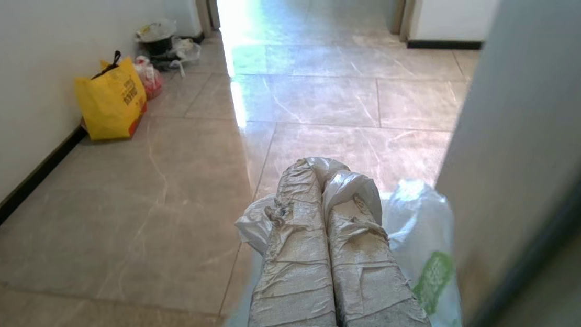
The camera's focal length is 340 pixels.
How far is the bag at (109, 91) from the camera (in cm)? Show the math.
Physical size ≈ 30.6 cm
Opposite edges: (101, 61), (123, 138)
Apparent size = √((123 - 101)² + (138 - 61)²) = 80 px
Distance = focal length × physical size / apparent size = 340 × 30.6 / 80 = 130.1 cm
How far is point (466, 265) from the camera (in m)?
0.330
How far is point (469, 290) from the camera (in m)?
0.323
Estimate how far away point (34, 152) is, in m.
1.165
